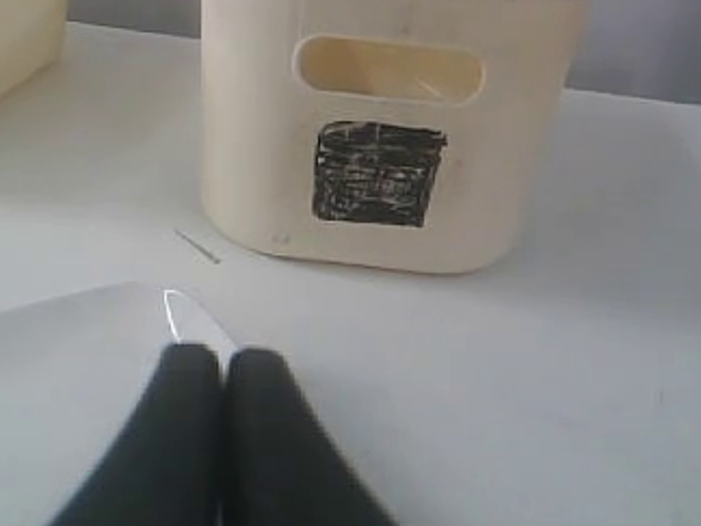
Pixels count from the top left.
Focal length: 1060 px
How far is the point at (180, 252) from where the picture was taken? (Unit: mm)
512 mm

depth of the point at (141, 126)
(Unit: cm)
62.3 cm

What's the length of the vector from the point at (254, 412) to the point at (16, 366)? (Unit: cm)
34.8 cm

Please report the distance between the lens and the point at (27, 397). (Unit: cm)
41.2 cm

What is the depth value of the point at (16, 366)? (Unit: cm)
42.4 cm

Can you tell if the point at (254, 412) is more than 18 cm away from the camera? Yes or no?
no

